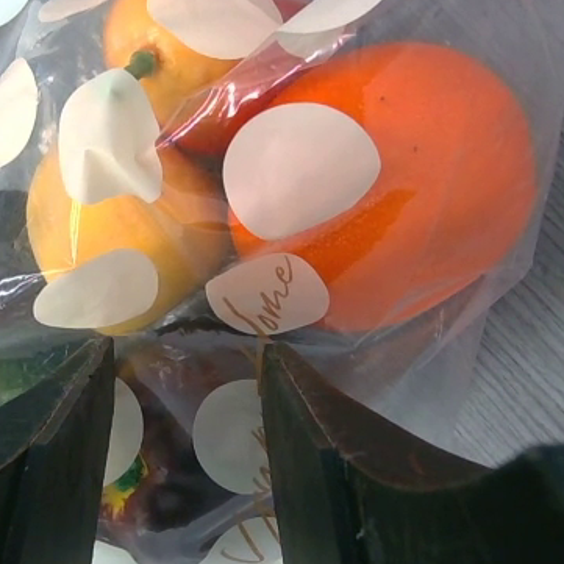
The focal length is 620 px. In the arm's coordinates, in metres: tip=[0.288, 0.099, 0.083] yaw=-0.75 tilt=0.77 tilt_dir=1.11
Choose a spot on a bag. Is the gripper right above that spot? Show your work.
Bag: pixel (52, 121)
Where the gripper would land: (185, 353)
Error right in the picture ≈ -0.023 m
Error up in the picture ≈ 0.054 m
Picture right, in the arm's axes = (cos(yaw), sin(yaw)) = (cos(-0.75), sin(-0.75)) = (0.732, -0.682)
Picture up, in the arm's axes = (-sin(yaw), cos(yaw)) = (0.682, 0.732)
Move = error right × picture right + error up × picture up = -0.023 × (0.732, -0.682) + 0.054 × (0.682, 0.732) = (0.020, 0.055) m
New position = tip + move = (0.288, 0.099) + (0.020, 0.055) = (0.308, 0.154) m
Length of the move = √(0.020² + 0.055²) = 0.059 m
Lined up (within 0.02 m)? 0.059 ≥ 0.02, so no
